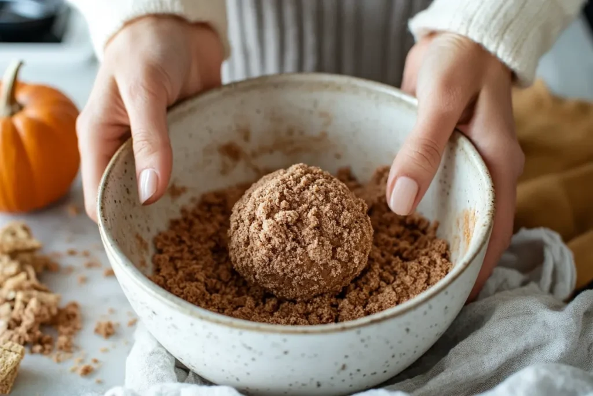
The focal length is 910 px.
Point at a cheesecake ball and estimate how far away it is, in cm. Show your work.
Location: (300, 233)
Opposite edges: (229, 232), (372, 233)
Apparent size = sqrt((372 - 229)^2 + (233 - 232)^2) = 143 px
Real size: about 7.6 cm
Depth = focal length * real size / apparent size = 910 * 7.6 / 143 = 48.4 cm
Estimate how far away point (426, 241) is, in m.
0.53
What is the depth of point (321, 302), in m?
0.49
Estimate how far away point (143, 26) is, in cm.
56.1
